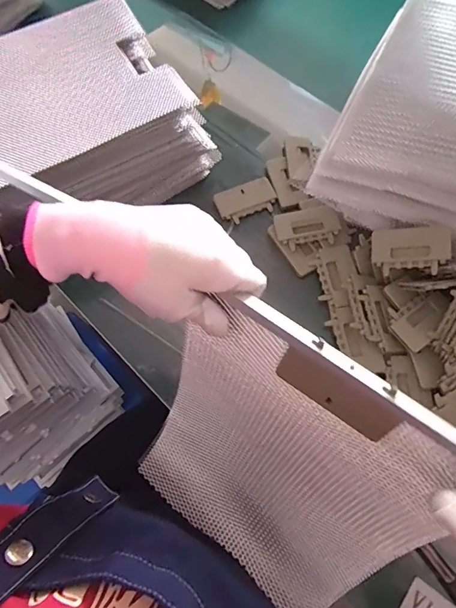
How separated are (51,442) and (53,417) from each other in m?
0.185

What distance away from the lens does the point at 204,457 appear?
18.58 inches

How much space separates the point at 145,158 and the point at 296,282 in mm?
261

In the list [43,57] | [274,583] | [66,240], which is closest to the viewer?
[66,240]

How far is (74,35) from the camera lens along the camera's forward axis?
549 mm

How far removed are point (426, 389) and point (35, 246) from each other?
0.422 metres

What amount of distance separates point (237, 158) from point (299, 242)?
0.225 metres

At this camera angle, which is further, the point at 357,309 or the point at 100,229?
the point at 357,309

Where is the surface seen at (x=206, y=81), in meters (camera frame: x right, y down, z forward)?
(-0.090, -0.943, 1.693)

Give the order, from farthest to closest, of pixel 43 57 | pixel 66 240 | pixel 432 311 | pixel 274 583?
pixel 43 57, pixel 432 311, pixel 274 583, pixel 66 240

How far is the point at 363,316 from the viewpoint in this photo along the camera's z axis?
1.568 feet

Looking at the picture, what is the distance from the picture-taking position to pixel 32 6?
785mm

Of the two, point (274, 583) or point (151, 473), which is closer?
point (274, 583)

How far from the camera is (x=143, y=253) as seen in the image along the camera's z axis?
253mm

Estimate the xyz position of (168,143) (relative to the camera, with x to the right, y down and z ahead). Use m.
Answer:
(-0.073, -0.195, 0.486)

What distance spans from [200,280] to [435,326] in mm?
333

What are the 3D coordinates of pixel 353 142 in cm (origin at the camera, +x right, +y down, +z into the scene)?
(15.5, -19.9, 49.2)

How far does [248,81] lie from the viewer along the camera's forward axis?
168.7 cm

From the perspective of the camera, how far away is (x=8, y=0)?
2.442 ft

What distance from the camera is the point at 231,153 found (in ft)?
2.181

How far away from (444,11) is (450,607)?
0.731 meters

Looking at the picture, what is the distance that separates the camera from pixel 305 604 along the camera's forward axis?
416mm

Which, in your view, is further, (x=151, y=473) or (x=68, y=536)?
(x=151, y=473)
